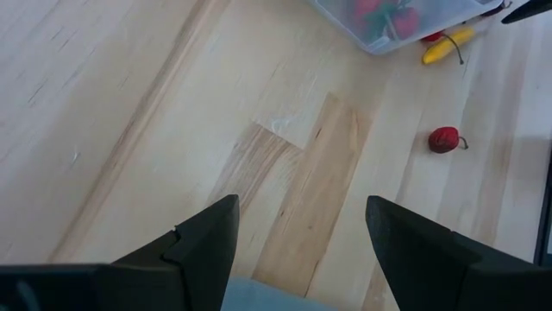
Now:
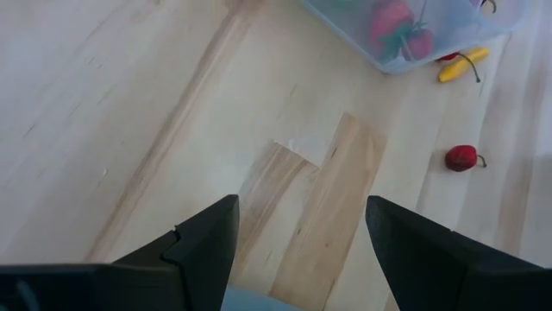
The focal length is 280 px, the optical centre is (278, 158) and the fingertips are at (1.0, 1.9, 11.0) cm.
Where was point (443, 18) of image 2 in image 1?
out of view
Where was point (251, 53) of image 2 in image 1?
[230, 33]
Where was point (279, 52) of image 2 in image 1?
[259, 31]
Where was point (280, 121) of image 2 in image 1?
[262, 103]
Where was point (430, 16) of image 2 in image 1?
out of view
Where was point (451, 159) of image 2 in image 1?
[434, 141]
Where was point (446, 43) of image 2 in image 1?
[430, 22]
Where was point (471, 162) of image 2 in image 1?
[453, 144]
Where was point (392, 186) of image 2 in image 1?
[376, 168]
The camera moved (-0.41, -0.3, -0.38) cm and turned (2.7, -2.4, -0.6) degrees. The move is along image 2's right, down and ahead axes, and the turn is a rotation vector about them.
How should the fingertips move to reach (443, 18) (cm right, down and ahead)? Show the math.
Same point in image 1: out of view, so can't triangulate
Estimated depth ≈ 17.5 cm
Right of the camera ≈ 10.5 cm
Down from the camera ≈ -8.8 cm
Offset = (right, down, depth) - fingertips = (10.5, -8.8, 17.5) - (1.0, 1.9, 11.0) = (9.5, -10.7, 6.5) cm
Between the fingers? no
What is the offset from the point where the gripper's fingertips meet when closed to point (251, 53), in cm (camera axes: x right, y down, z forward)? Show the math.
Same point in image 1: (230, 33)
Lens distortion: small
With the camera's turn undone = (230, 33) rotated by (-2.7, 2.4, 0.6) degrees = (244, 49)
Parallax in x = 244 - 251 = -7 px, too small to triangulate
Estimated depth ≈ 18.6 cm
Right of the camera = (x - centre x) × depth / focal length = (251 - 278) × 18.6 / 280 = -1.8 cm
Down from the camera = (y - centre y) × depth / focal length = (53 - 158) × 18.6 / 280 = -7.0 cm
Offset = (right, down, depth) - fingertips = (-1.8, -7.0, 18.6) - (1.0, 1.9, 11.0) = (-2.8, -8.9, 7.6) cm
Between the fingers? no
